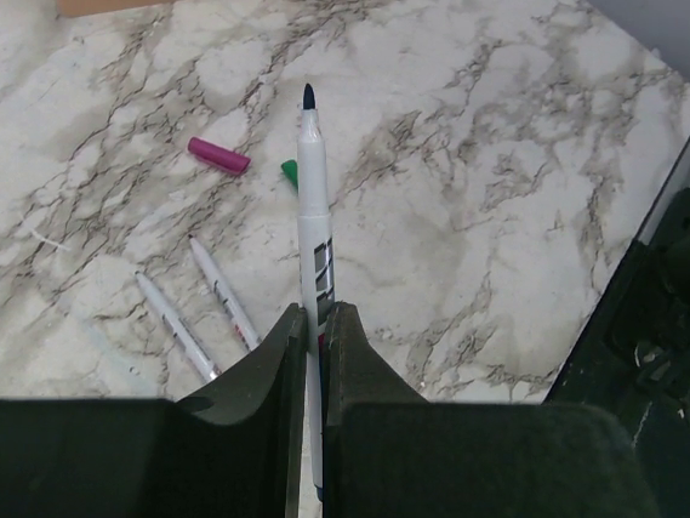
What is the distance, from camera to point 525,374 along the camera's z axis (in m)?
0.327

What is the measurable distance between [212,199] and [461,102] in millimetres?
233

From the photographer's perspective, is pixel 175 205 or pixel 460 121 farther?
pixel 460 121

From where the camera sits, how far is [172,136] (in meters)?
0.327

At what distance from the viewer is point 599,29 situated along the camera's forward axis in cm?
51.0

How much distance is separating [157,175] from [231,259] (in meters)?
0.076

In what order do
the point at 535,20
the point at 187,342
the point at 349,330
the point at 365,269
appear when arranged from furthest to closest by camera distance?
1. the point at 535,20
2. the point at 365,269
3. the point at 187,342
4. the point at 349,330

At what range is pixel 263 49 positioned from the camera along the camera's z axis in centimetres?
37.9

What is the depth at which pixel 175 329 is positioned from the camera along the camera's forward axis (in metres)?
0.275

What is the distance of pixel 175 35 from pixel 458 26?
10.30 inches

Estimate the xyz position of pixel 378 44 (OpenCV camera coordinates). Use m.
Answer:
(0.030, -0.188, 0.415)

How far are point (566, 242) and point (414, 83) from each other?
0.184m

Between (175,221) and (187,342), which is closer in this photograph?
(187,342)

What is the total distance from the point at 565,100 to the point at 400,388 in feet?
1.486

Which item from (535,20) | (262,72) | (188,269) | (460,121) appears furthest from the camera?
(535,20)

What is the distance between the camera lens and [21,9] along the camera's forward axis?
0.336 m

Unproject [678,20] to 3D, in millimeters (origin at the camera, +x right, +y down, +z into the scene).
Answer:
(364, -260, 513)

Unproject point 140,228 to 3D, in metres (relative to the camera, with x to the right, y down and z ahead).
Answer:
(-0.129, -0.019, 0.297)

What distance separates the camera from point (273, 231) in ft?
1.049

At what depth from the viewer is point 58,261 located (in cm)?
27.7

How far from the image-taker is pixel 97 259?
28.3 centimetres

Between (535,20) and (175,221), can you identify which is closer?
(175,221)

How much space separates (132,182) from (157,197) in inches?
0.73
